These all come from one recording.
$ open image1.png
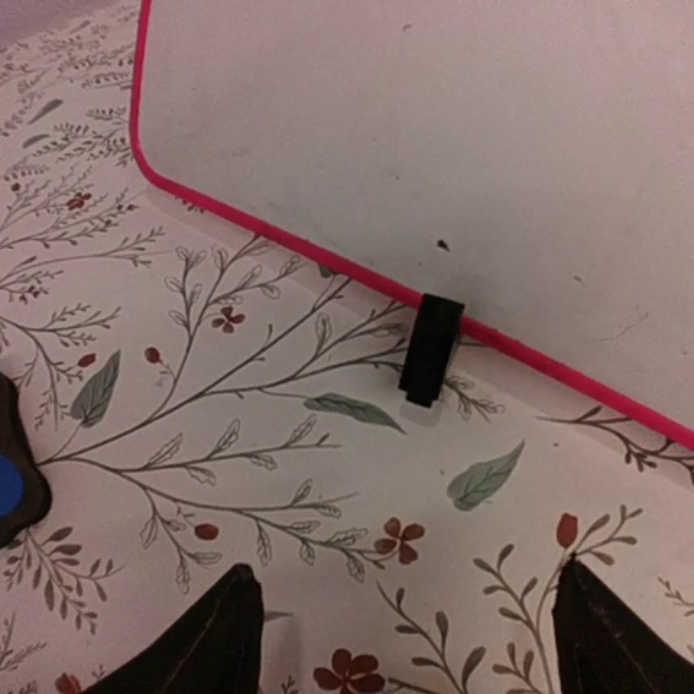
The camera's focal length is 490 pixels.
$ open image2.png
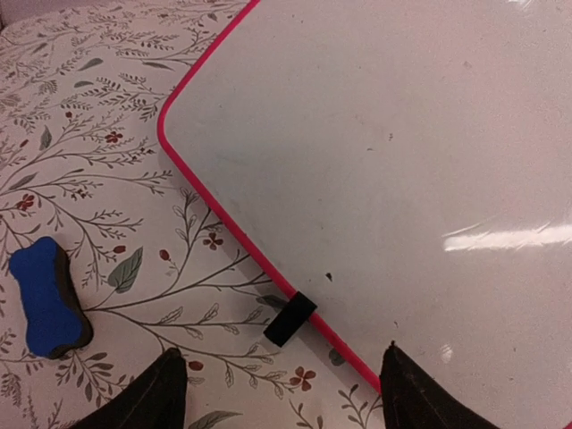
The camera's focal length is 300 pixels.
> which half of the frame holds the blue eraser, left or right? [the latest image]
left
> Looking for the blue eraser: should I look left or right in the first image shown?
left
